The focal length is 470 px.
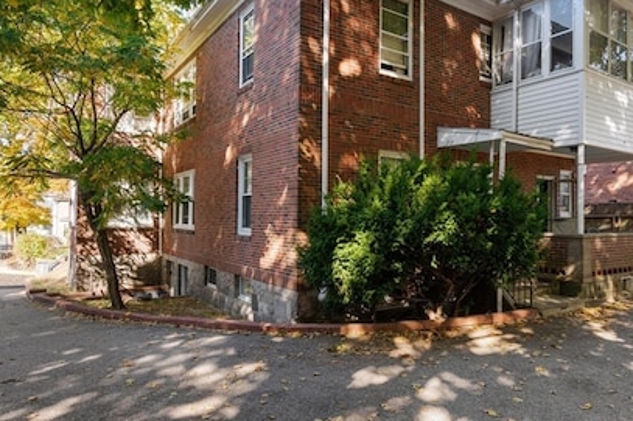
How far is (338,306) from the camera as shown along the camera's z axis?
8050 millimetres

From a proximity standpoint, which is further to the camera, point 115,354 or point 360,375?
point 115,354

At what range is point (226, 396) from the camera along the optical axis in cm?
512

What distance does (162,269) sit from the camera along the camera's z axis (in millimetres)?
17477

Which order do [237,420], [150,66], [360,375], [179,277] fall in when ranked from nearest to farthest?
[237,420] → [360,375] → [150,66] → [179,277]

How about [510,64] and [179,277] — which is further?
[179,277]

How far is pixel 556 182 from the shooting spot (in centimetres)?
1306

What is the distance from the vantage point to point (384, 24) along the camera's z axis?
375 inches

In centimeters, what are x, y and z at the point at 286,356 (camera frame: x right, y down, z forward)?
(-36, 192, 650)

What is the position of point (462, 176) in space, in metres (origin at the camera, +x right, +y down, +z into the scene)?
(2.22, -0.52, 6.96)

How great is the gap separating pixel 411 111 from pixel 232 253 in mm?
5199

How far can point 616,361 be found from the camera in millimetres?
5982

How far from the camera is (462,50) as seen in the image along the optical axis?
417 inches

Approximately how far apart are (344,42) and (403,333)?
5.36m

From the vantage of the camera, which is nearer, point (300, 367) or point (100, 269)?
point (300, 367)

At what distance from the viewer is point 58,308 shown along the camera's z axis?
12.1m

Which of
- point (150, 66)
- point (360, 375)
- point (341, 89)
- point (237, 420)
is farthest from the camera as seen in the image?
point (150, 66)

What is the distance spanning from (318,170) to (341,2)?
10.7 feet

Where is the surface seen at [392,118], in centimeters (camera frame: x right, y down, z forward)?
(157, -187, 942)

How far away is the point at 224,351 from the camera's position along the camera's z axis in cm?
685

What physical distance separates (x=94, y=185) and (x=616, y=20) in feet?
41.4

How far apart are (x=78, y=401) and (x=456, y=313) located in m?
5.54

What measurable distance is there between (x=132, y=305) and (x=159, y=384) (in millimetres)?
9318
